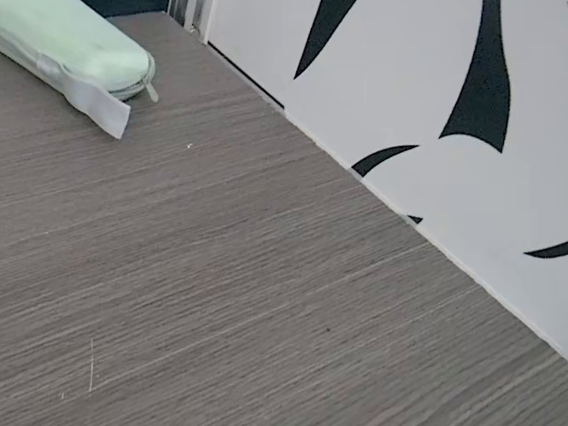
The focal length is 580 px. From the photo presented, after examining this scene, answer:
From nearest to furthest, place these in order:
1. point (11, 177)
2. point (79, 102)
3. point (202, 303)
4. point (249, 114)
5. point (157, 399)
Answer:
point (157, 399), point (202, 303), point (11, 177), point (79, 102), point (249, 114)

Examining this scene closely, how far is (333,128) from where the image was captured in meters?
0.52

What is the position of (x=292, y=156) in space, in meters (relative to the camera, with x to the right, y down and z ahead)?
(0.001, -0.035, 0.426)

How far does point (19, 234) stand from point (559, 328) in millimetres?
342

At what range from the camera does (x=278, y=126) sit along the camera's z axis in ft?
1.49

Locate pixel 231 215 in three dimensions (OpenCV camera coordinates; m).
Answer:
(-0.034, 0.002, 0.357)

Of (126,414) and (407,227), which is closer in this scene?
(126,414)

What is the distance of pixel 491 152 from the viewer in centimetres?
43.0

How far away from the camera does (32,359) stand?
9.27 inches

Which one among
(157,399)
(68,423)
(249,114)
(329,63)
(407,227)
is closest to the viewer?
(68,423)

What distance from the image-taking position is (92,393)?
0.23 m

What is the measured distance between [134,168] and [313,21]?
0.713ft

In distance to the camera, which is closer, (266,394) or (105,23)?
(266,394)

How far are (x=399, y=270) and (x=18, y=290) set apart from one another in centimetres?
22.1

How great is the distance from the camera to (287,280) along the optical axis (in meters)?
0.33

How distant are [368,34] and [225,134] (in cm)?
13.2

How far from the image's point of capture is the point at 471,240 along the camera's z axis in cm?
45.0

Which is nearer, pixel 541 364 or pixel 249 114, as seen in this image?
pixel 541 364

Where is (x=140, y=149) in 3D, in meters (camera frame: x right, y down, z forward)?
(-0.097, -0.040, 0.381)

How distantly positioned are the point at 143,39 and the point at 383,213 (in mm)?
250

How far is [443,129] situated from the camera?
45.0 centimetres

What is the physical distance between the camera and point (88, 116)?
0.39 meters

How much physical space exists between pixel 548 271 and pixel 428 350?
0.425 feet
